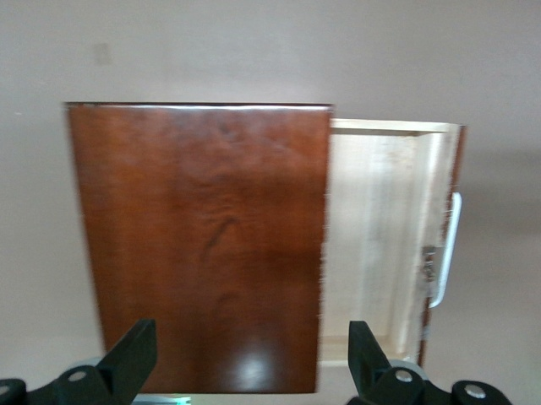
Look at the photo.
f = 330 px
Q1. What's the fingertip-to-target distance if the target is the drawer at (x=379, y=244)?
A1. 12.7 in

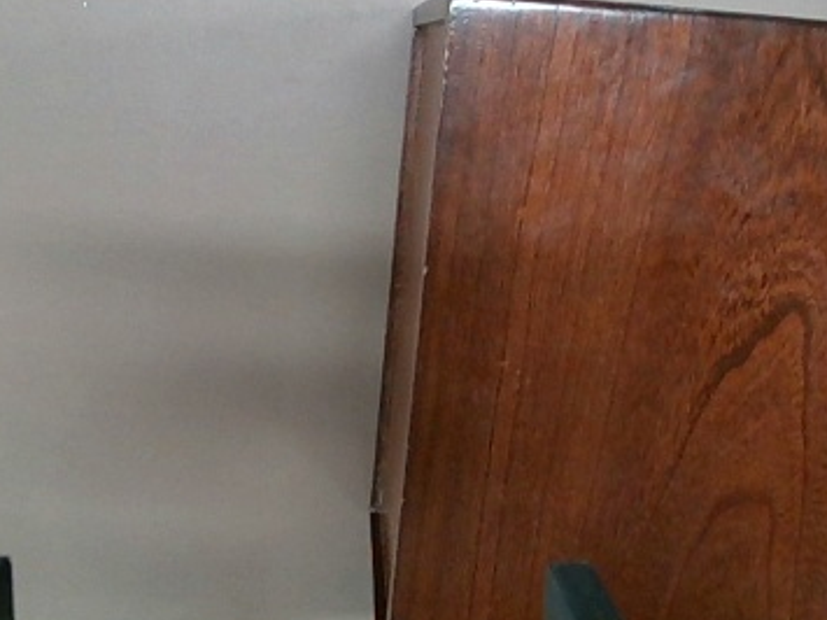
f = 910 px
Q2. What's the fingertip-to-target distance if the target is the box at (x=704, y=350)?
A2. 10.8 in

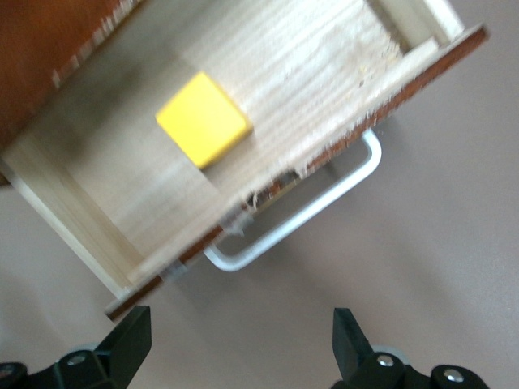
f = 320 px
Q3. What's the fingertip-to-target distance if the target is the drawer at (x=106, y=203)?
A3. 7.7 in

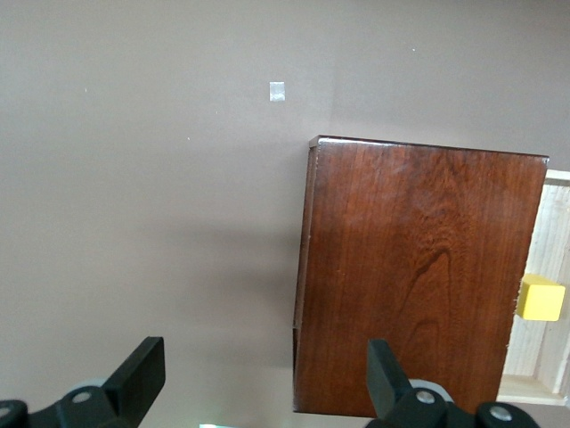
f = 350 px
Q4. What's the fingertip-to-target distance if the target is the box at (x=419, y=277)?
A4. 11.3 in

